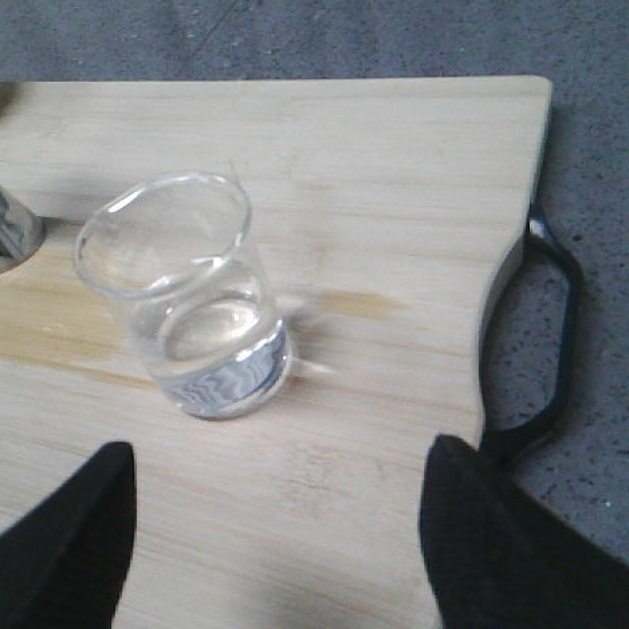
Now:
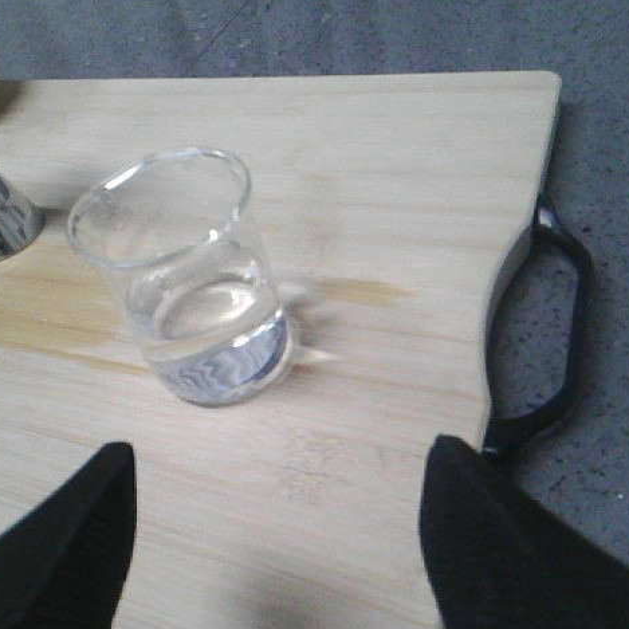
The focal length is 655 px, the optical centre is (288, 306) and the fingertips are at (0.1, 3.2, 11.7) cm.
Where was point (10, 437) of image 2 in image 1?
[21, 451]
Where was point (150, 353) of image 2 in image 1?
[155, 368]
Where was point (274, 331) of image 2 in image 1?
[274, 345]
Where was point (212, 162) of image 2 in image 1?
[213, 187]
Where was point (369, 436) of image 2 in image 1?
[368, 449]
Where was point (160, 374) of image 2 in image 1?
[164, 389]
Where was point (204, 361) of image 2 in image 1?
[207, 376]
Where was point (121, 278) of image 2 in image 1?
[126, 303]
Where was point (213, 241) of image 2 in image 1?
[217, 267]
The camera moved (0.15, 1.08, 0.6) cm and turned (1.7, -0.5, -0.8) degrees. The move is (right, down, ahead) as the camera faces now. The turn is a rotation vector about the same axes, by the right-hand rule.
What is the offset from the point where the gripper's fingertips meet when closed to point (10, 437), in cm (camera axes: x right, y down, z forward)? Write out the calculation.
Same point in image 1: (21, 451)
Lens distortion: small
With the camera's turn undone = (21, 451) rotated by (-1.7, 0.5, 0.8) degrees = (24, 467)
Parallax in y = 467 - 437 = 30 px
Pixels from centre = 467 - 306 = 161 px
Depth = (focal length · move down - pixels from centre · move ahead) / parallax = (655 · 1.08 - 161 · 0.6) / 30 = (707.4 - 96.6) / 30 = 610.8 / 30 = 20.4 cm
Right of the camera = (x - centre x) · depth / focal length = (10 - 288) · 20.4 / 655 = -8.7 cm
Down from the camera = (y - centre y) · depth / focal length = (437 - 306) · 20.4 / 655 = 4.1 cm
Offset = (right, down, depth) - fingertips = (-8.7, 4.1, 20.4) - (0.1, 3.2, 11.7) = (-8.8, 0.9, 8.7) cm
Is that point where the fingertips would close? no
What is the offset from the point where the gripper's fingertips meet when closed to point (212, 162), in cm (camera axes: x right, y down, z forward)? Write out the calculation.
Same point in image 1: (213, 187)
Lens distortion: small
With the camera's turn undone = (213, 187) rotated by (-1.7, 0.5, 0.8) degrees = (221, 206)
Parallax in y = 206 - 162 = 44 px
Pixels from centre = 206 - 306 = -100 px
Depth = (focal length · move down - pixels from centre · move ahead) / parallax = (655 · 1.08 - (-100) · 0.6) / 44 = (707.4 - (-60)) / 44 = 767.4 / 44 = 17.4 cm
Right of the camera = (x - centre x) · depth / focal length = (212 - 288) · 17.4 / 655 = -2.0 cm
Down from the camera = (y - centre y) · depth / focal length = (162 - 306) · 17.4 / 655 = -3.8 cm
Offset = (right, down, depth) - fingertips = (-2.0, -3.8, 17.4) - (0.1, 3.2, 11.7) = (-2.1, -7.0, 5.7) cm
Is that point where the fingertips would close? no
